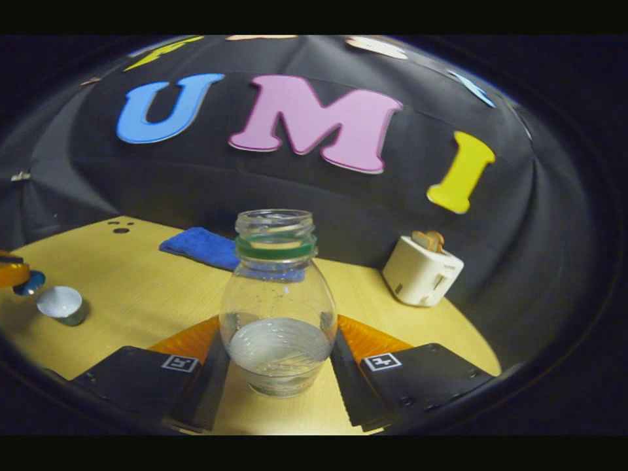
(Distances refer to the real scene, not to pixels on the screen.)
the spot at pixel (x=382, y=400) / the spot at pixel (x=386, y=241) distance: 607 millimeters.
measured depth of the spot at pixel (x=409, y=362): 72 millimeters.
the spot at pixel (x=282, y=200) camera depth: 576 millimeters.
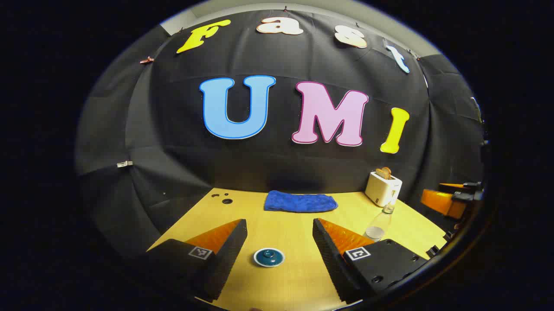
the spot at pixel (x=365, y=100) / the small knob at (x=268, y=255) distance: 788 millimeters.
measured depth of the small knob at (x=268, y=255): 270 millimeters.
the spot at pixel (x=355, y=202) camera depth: 612 millimeters.
